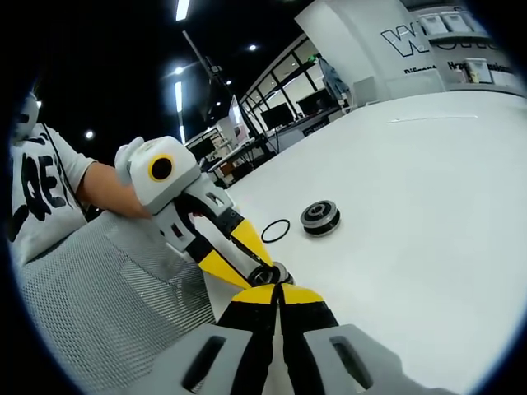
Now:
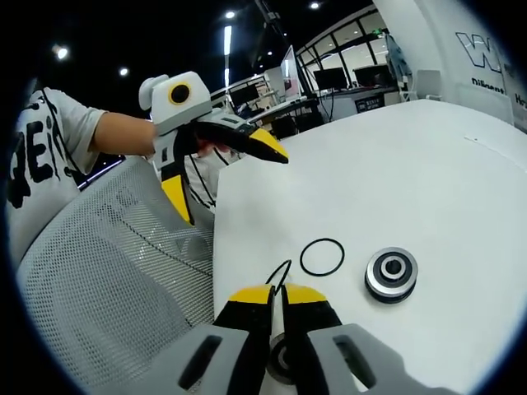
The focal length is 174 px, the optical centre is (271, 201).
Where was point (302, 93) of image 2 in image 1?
[250, 135]
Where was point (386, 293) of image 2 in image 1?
[315, 225]
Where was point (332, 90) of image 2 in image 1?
[280, 126]
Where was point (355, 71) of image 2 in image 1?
[298, 102]
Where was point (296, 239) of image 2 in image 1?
[258, 231]
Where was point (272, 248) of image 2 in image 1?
hidden
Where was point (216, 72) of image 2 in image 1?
[171, 131]
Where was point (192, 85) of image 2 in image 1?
moved
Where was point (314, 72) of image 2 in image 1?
[262, 114]
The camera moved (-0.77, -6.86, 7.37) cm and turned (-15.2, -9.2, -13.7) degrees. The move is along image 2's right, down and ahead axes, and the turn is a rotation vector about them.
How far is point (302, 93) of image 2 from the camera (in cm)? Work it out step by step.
Match in image 1: (250, 135)
Lens distortion: too large to triangulate
Depth: about 60.7 cm
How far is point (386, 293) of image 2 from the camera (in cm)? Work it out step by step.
Match in image 1: (315, 225)
Lens distortion: too large to triangulate
Depth: about 8.4 cm
